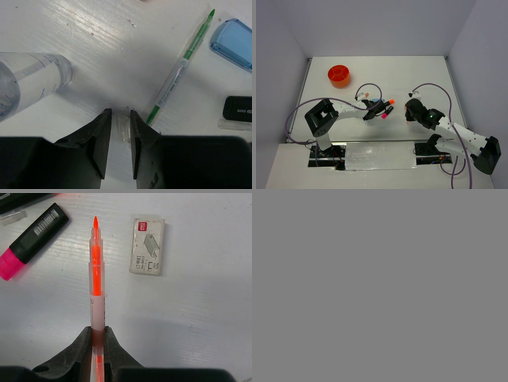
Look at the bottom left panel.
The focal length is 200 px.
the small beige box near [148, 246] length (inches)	2.1
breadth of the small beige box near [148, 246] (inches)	1.1
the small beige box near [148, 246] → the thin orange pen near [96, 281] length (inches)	3.9
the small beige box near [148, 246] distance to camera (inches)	7.9
